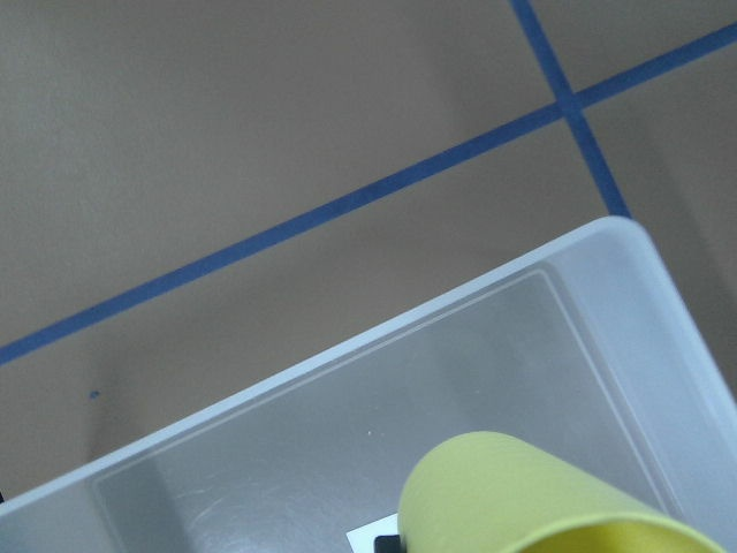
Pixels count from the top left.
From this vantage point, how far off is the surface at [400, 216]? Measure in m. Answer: 0.30 m
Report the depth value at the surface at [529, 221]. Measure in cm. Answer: 29 cm
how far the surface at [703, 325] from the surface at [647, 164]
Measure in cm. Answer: 9 cm
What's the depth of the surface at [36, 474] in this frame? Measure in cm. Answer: 31 cm
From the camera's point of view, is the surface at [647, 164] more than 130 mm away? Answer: Yes
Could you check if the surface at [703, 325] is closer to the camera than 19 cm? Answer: No
